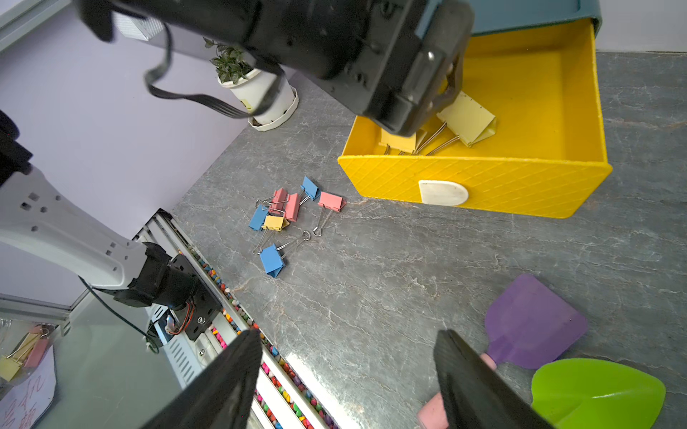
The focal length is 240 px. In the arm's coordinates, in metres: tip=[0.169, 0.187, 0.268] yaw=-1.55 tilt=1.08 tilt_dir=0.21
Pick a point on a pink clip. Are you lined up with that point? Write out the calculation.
Pink clip: at (331, 201)
Spot straight below the gripper: (414, 370)
Error right in the picture ≈ -0.112 m
Error up in the picture ≈ 0.250 m
Picture right, in the arm's axes = (cos(yaw), sin(yaw)) = (cos(-1.55), sin(-1.55)) = (0.021, -1.000)
Picture up, in the arm's axes = (-sin(yaw), cos(yaw)) = (1.000, 0.021)
Move = error right · picture right + error up · picture up = -0.112 · (0.021, -1.000) + 0.250 · (1.000, 0.021) = (0.248, 0.117) m
New position = tip + move = (0.169, 0.187) + (0.248, 0.117) = (0.417, 0.304) m
Length of the move = √(0.248² + 0.117²) = 0.274 m
Lined up (within 0.02 m)? 0.274 ≥ 0.02, so no
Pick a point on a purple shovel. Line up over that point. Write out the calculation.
Purple shovel: at (531, 323)
Spot straight below the gripper: (414, 370)
Error right in the picture ≈ 0.137 m
Error up in the picture ≈ 0.042 m
Picture right, in the arm's axes = (cos(yaw), sin(yaw)) = (cos(-1.55), sin(-1.55)) = (0.021, -1.000)
Picture up, in the arm's axes = (-sin(yaw), cos(yaw)) = (1.000, 0.021)
Move = error right · picture right + error up · picture up = 0.137 · (0.021, -1.000) + 0.042 · (1.000, 0.021) = (0.045, -0.136) m
New position = tip + move = (0.169, 0.187) + (0.045, -0.136) = (0.214, 0.051) m
Length of the move = √(0.045² + (-0.136)²) = 0.143 m
Lined up to begin with (within 0.02 m)? 0.143 ≥ 0.02, so no
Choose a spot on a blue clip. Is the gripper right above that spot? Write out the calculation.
Blue clip: at (272, 260)
Spot straight below the gripper: (414, 370)
Error right in the picture ≈ -0.224 m
Error up in the picture ≈ 0.156 m
Picture right, in the arm's axes = (cos(yaw), sin(yaw)) = (cos(-1.55), sin(-1.55)) = (0.021, -1.000)
Picture up, in the arm's axes = (-sin(yaw), cos(yaw)) = (1.000, 0.021)
Move = error right · picture right + error up · picture up = -0.224 · (0.021, -1.000) + 0.156 · (1.000, 0.021) = (0.151, 0.227) m
New position = tip + move = (0.169, 0.187) + (0.151, 0.227) = (0.320, 0.414) m
Length of the move = √(0.151² + 0.227²) = 0.273 m
Lined up (within 0.02 m)? 0.273 ≥ 0.02, so no
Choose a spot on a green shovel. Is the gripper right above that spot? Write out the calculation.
Green shovel: at (594, 393)
Spot straight below the gripper: (414, 370)
Error right in the picture ≈ 0.171 m
Error up in the picture ≈ -0.019 m
Picture right, in the arm's axes = (cos(yaw), sin(yaw)) = (cos(-1.55), sin(-1.55)) = (0.021, -1.000)
Picture up, in the arm's axes = (-sin(yaw), cos(yaw)) = (1.000, 0.021)
Move = error right · picture right + error up · picture up = 0.171 · (0.021, -1.000) + (-0.019) · (1.000, 0.021) = (-0.015, -0.171) m
New position = tip + move = (0.169, 0.187) + (-0.015, -0.171) = (0.154, 0.016) m
Length of the move = √((-0.015)² + (-0.171)²) = 0.172 m
Lined up (within 0.02 m)? 0.172 ≥ 0.02, so no
